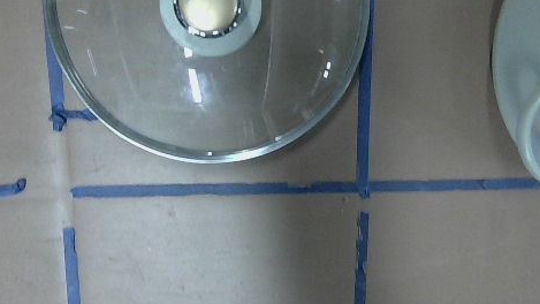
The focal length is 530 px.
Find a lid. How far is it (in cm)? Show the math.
Position in the image: (288, 68)
Edge pixels: (44, 12), (367, 12)
Apparent size = 367 - 44 = 323 px
Real size ≈ 24.2 cm
Depth = focal length · real size / apparent size = 530 · 24.2 / 323 = 39.7 cm
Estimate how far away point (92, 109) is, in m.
0.408
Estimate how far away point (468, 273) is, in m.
0.468
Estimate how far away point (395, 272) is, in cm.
46.2
